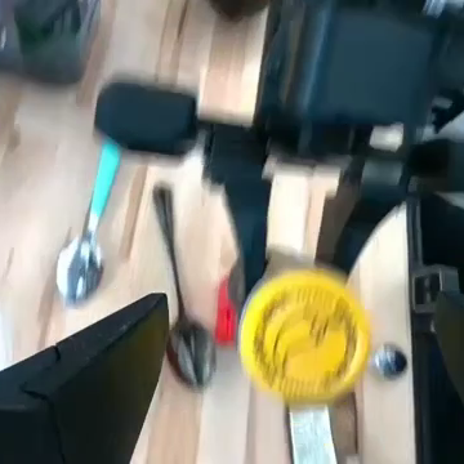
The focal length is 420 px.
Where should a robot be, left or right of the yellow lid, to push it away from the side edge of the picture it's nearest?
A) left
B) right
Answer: B) right
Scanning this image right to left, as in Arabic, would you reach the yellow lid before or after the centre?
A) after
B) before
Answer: B) before
